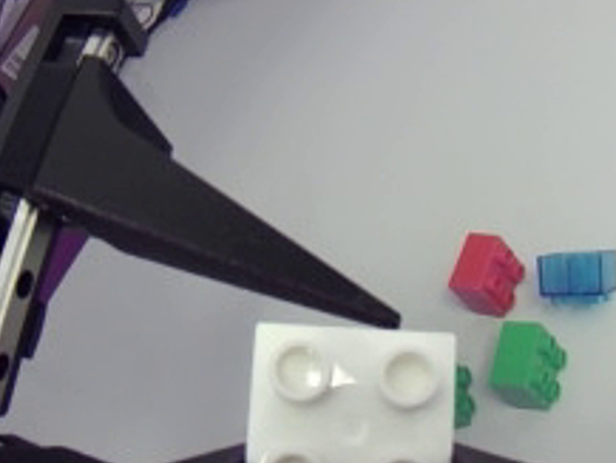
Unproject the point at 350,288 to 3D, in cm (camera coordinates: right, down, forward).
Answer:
(0.8, 1.1, 12.2)

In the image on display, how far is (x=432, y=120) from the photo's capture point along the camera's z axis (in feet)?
1.428

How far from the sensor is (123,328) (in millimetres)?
561

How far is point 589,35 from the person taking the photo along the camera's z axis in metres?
0.382

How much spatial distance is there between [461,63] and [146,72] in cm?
58.7

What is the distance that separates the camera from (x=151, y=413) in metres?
0.468

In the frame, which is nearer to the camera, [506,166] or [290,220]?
[506,166]

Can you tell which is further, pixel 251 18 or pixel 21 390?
pixel 251 18

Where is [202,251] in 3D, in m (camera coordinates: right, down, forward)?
(-0.019, 0.003, 0.118)

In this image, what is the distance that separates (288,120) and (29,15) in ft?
6.325

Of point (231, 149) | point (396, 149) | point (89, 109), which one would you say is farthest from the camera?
point (231, 149)

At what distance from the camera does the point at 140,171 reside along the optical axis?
0.394 ft

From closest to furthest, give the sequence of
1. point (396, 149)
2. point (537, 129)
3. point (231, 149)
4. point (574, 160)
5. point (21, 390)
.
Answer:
point (574, 160)
point (537, 129)
point (396, 149)
point (231, 149)
point (21, 390)

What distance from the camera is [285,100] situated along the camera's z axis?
0.584 meters

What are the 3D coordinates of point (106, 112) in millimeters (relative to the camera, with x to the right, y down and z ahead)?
(-40, -24, 122)

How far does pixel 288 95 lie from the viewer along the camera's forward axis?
23.06 inches

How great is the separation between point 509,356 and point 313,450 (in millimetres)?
198

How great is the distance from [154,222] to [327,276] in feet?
0.110

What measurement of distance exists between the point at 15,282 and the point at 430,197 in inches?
11.84

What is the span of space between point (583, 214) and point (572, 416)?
0.109 metres

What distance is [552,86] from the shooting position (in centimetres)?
38.0

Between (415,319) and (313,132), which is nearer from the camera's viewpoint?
(415,319)

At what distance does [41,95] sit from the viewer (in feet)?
0.429
